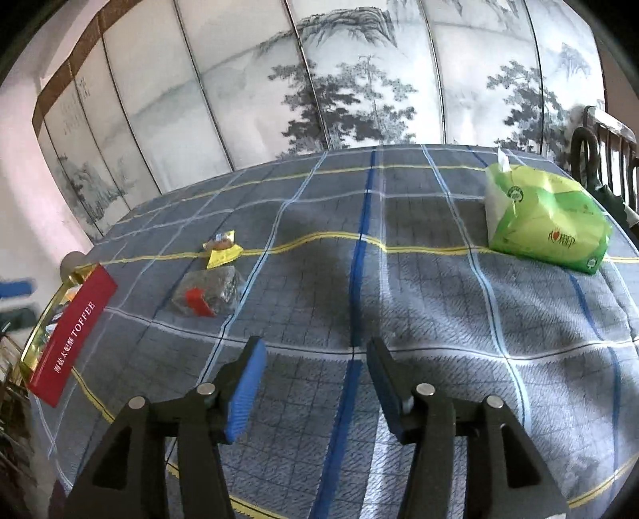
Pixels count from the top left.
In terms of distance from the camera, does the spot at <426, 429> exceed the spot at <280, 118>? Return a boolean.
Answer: false
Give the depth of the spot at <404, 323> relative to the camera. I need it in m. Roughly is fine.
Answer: roughly 0.14 metres
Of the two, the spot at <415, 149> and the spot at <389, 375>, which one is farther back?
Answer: the spot at <415, 149>
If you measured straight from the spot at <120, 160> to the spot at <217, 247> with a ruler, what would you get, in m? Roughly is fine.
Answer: roughly 1.51 metres
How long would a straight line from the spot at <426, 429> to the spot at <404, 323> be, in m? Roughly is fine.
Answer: roughly 0.09 metres
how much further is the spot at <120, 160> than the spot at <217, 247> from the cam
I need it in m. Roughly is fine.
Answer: roughly 0.79 metres
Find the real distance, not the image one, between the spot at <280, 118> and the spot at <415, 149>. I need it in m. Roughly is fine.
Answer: roughly 0.67 metres
